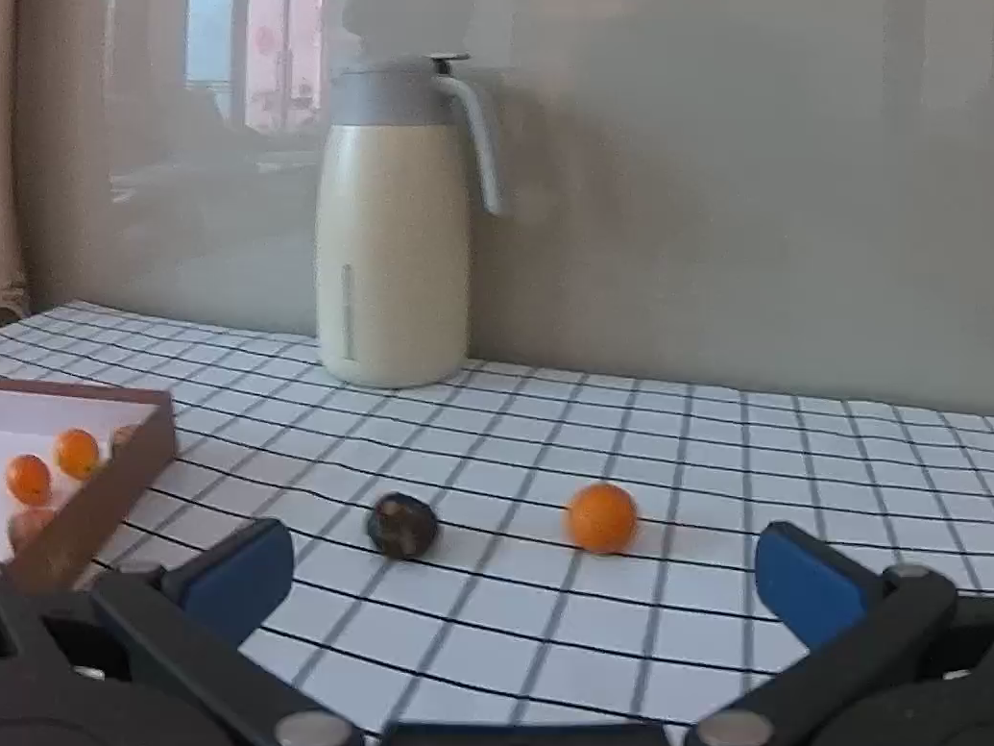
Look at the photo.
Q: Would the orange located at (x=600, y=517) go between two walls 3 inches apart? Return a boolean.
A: true
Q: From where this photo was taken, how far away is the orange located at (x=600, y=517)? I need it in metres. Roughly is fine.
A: 0.37 metres
